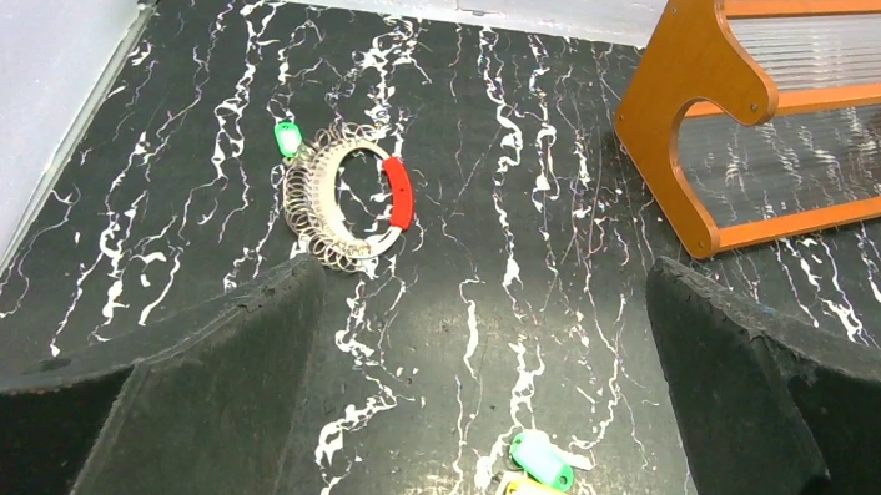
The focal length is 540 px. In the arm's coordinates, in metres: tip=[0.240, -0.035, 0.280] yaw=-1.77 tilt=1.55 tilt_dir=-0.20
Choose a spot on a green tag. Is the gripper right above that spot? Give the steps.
Green tag: pixel (534, 451)
Spot straight below the gripper: (414, 475)
Gap right in the picture ≈ 0.081 m
Gap up in the picture ≈ 0.016 m
Picture right, in the arm's axes = (cos(yaw), sin(yaw)) = (cos(-1.77), sin(-1.77)) = (-0.198, -0.980)
Picture up, in the arm's axes = (-sin(yaw), cos(yaw)) = (0.980, -0.198)
Move = gap right * picture right + gap up * picture up = 0.081 * (-0.198, -0.980) + 0.016 * (0.980, -0.198) = (0.000, -0.083) m
New position = tip + move = (0.240, -0.035) + (0.000, -0.083) = (0.240, -0.118) m
Length of the move = sqrt(0.000^2 + (-0.083)^2) = 0.083 m
Lined up (within 0.02 m)? 0.083 >= 0.02, so no
